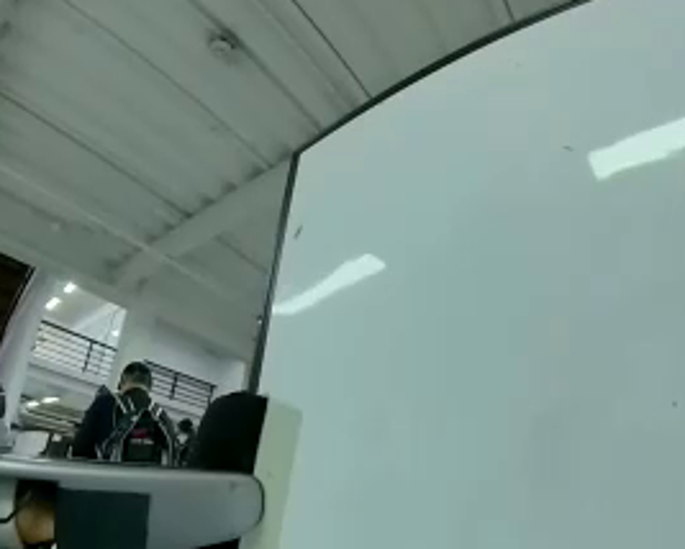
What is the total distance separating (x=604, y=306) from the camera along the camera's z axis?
0.795 ft

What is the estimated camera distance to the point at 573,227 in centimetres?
28.5

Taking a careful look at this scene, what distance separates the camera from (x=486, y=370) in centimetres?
27.5

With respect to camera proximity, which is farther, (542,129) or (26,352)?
(26,352)

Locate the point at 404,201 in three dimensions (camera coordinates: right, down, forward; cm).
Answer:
(6.5, -7.8, 42.2)

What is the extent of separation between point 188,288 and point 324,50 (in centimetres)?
217.2

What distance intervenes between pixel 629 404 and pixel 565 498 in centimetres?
7.2

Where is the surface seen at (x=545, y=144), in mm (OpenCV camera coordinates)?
(179, -123, 337)

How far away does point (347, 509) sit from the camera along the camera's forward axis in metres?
0.287

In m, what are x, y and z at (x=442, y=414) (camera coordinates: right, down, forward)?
(0.079, 0.105, 0.280)

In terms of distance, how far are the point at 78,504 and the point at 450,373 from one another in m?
0.265

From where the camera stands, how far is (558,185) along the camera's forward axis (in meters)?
0.311

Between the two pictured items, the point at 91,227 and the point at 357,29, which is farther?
the point at 91,227

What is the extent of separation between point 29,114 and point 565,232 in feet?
8.045

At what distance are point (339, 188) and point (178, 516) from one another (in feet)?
1.490

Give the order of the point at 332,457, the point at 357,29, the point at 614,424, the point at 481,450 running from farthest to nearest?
the point at 357,29, the point at 332,457, the point at 481,450, the point at 614,424

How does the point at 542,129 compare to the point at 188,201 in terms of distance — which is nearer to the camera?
the point at 542,129

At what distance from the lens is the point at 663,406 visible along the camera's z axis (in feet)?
0.619

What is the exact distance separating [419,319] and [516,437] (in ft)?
0.439

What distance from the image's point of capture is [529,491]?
0.212 meters

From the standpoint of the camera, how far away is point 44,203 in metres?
2.303

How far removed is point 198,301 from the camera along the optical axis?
10.510ft

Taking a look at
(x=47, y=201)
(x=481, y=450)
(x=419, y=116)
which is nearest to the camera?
(x=481, y=450)
